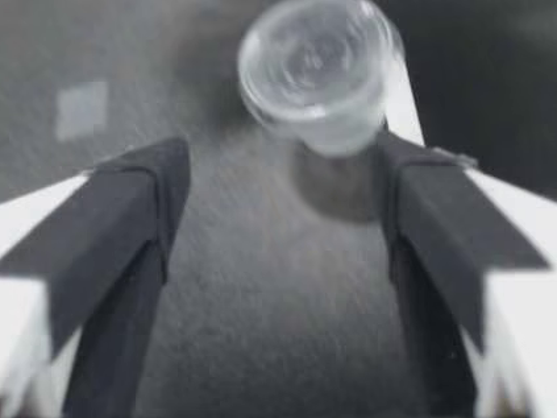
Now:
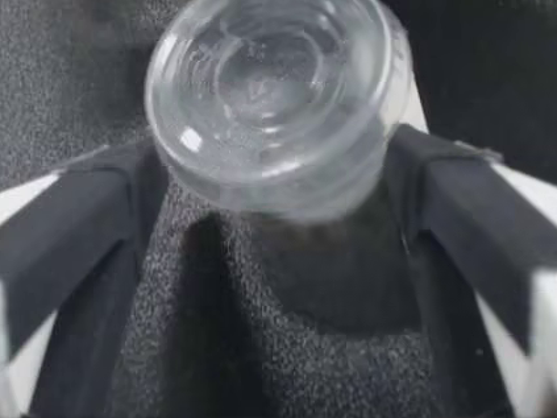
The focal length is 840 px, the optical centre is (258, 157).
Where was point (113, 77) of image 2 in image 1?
[206, 81]
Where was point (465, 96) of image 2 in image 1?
[439, 94]
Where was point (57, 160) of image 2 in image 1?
[164, 132]
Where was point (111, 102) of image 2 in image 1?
[203, 96]
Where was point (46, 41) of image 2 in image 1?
[159, 59]
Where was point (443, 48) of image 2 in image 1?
[427, 65]
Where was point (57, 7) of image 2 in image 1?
[167, 38]
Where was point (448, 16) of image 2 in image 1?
[431, 46]
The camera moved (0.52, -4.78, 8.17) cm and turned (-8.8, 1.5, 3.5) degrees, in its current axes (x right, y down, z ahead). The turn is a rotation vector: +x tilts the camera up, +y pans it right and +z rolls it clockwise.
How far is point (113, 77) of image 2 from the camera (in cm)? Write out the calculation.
Match in image 1: (206, 81)
Lens distortion: small
With the camera's turn undone = (206, 81) rotated by (8.8, -1.5, -3.5) degrees = (174, -48)
Disparity in y = -48 − 77 = -125 px
Pixels from centre = -48 − 157 = -205 px
Depth = (focal length × move down − pixels from centre × move ahead) / disparity = (840 × (-4.78) − (-205) × 8.17) / (-125) = (-4015.2 − (-1674.85)) / (-125) = -2340.35 / (-125) = 18.7 cm
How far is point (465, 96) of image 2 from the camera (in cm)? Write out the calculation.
Match in image 1: (439, 94)
Lens distortion: small
With the camera's turn undone = (439, 94) rotated by (8.8, -1.5, -3.5) degrees = (412, -48)
Disparity in y = -48 − 96 = -144 px
Pixels from centre = -48 − 157 = -205 px
Depth = (focal length × move down − pixels from centre × move ahead) / disparity = (840 × (-4.78) − (-205) × 8.17) / (-144) = (-4015.2 − (-1674.85)) / (-144) = -2340.35 / (-144) = 16.3 cm
